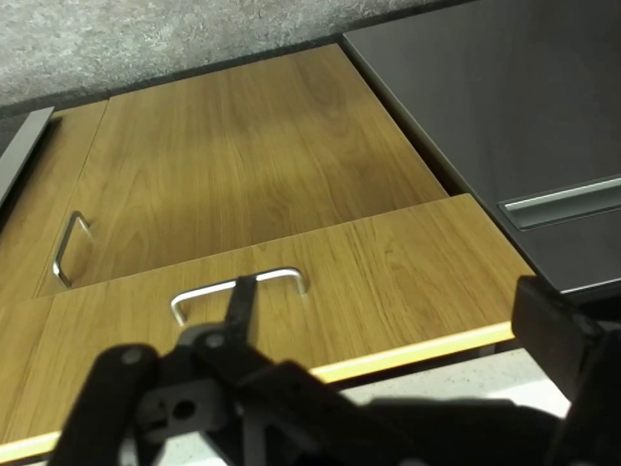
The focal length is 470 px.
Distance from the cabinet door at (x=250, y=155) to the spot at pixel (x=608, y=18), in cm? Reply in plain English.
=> Somewhere around 60 cm.
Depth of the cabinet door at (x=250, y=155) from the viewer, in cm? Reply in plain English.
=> That's 61 cm.
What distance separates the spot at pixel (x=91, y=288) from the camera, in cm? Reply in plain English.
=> About 42 cm from the camera.
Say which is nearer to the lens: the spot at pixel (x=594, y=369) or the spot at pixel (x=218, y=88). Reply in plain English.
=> The spot at pixel (x=594, y=369) is closer to the camera.
